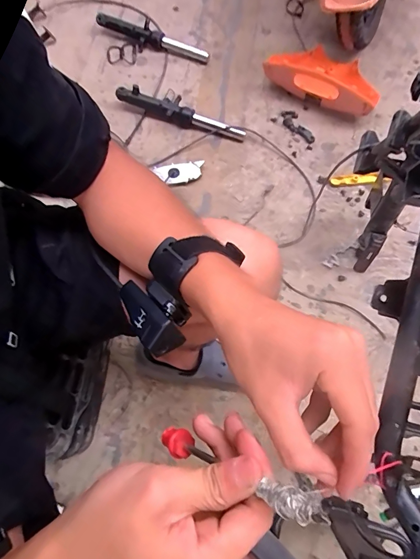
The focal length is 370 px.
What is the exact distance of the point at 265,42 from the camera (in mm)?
1074

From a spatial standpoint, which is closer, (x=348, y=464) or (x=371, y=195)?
(x=348, y=464)

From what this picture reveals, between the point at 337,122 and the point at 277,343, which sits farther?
the point at 337,122

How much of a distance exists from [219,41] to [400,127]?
905 millimetres

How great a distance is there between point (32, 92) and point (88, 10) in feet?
3.586

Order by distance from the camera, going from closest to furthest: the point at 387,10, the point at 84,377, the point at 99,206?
the point at 99,206 → the point at 84,377 → the point at 387,10

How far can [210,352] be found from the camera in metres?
0.659

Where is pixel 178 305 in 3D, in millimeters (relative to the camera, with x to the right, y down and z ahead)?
(-26, 21, 298)

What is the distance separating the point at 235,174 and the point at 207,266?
68.7 cm

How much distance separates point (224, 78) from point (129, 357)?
2.621 feet

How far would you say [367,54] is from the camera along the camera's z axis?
1.041m

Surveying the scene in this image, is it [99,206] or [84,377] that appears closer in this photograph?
[99,206]

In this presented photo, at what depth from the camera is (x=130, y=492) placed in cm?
19.2

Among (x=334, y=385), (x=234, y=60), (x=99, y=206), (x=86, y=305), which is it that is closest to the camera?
(x=334, y=385)

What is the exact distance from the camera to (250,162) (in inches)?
36.85

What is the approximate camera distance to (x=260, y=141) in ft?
3.096

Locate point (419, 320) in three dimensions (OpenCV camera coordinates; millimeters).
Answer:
(144, 28, 254)

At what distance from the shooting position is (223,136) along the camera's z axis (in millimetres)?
954

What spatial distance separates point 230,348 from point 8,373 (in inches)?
12.34

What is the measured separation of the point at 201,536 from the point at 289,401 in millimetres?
82

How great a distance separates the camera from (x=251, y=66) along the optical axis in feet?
3.346

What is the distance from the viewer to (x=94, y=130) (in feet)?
1.080

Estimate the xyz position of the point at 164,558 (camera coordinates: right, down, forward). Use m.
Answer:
(-0.022, 0.137, 0.181)
